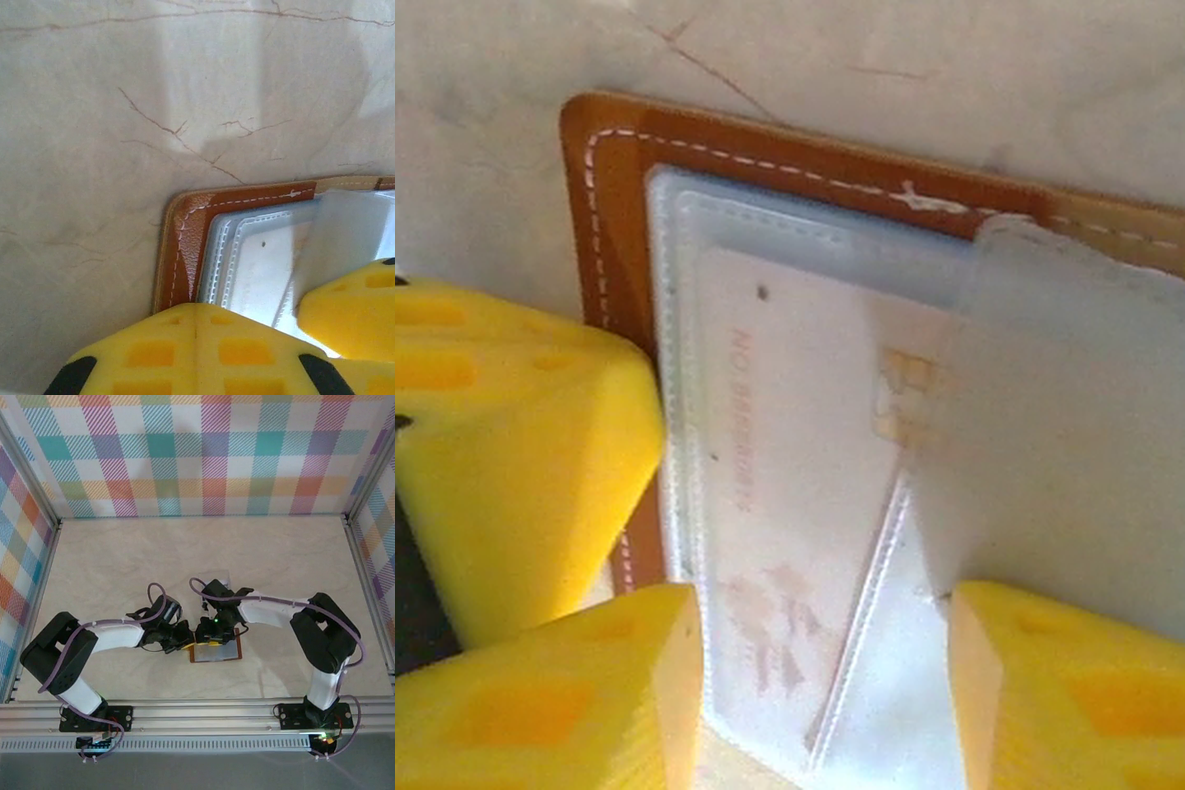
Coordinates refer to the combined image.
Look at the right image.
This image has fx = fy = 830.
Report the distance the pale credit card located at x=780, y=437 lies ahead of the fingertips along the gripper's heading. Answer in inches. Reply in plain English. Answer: 0.5 inches.
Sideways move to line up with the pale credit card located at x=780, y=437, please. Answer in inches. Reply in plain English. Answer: Roughly 0.2 inches to the left for the pale credit card located at x=780, y=437.
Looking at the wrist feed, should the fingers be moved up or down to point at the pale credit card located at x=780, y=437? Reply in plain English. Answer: Up, in its own frame.
